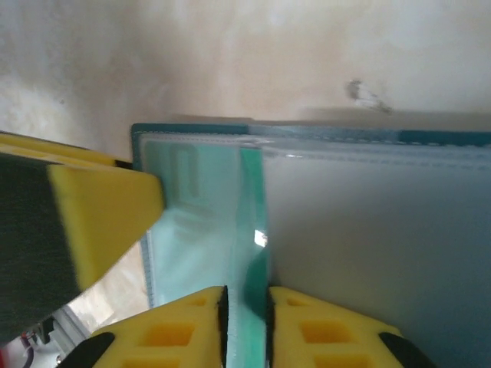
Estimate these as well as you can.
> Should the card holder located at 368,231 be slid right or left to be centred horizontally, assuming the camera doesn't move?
left
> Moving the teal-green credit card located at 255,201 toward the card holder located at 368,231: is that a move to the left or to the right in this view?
right
